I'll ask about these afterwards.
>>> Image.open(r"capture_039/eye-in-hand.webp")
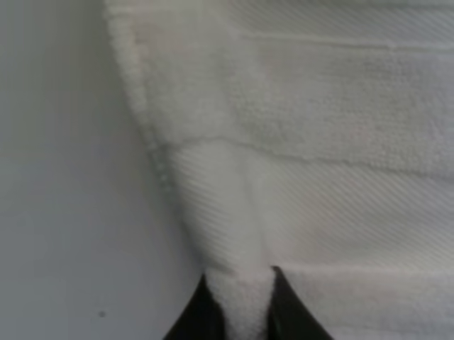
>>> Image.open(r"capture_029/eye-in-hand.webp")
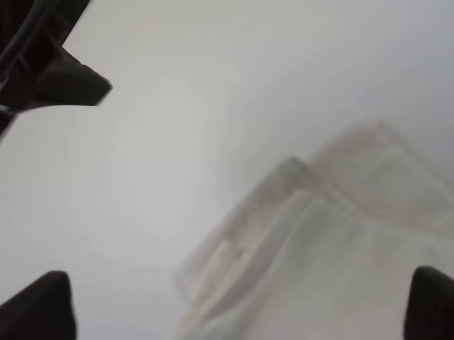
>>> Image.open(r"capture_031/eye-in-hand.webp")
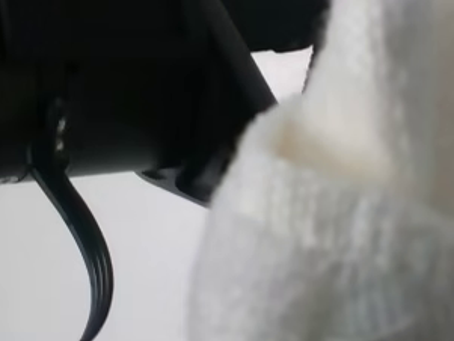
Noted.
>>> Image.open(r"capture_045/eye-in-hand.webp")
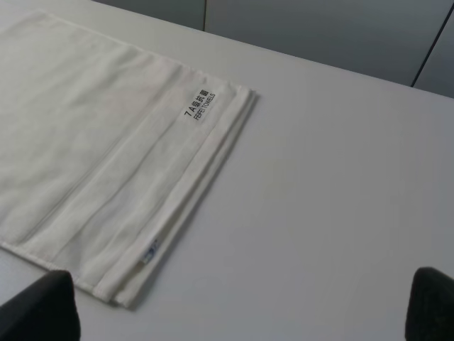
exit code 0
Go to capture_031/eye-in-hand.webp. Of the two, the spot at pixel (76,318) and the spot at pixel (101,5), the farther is the spot at pixel (76,318).
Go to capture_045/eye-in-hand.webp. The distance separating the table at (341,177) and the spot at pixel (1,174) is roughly 35.2 cm.
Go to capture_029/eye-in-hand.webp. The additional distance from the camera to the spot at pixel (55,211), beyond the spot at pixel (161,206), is 7.2 cm.
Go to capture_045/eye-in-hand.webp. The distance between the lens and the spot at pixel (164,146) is 47.4 cm.
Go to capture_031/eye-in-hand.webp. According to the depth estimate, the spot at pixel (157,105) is 22.1 cm from the camera.
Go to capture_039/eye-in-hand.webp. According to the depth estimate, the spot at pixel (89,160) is 12.9 cm from the camera.
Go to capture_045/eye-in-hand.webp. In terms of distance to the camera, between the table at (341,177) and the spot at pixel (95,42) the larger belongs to the spot at pixel (95,42).
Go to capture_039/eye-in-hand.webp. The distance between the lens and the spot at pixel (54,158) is 13.0 cm.
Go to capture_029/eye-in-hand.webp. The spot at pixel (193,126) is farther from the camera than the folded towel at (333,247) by 9.3 cm.
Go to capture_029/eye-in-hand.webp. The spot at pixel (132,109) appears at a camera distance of 44.3 cm.
